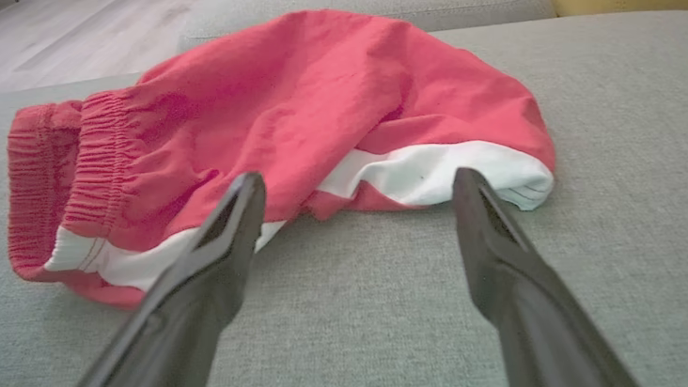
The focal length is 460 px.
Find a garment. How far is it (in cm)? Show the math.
Pixel: (328, 100)
Opposite edges: (10, 208), (520, 84)
Span in the image = sqrt((520 - 10)^2 + (208 - 84)^2) = 525 px
True span: about 26.0 cm
Depth = focal length * true span / span in the image = 460 * 26.0 / 525 = 22.8 cm
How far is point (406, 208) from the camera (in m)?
0.224
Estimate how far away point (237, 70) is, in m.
0.262
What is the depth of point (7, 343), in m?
0.197
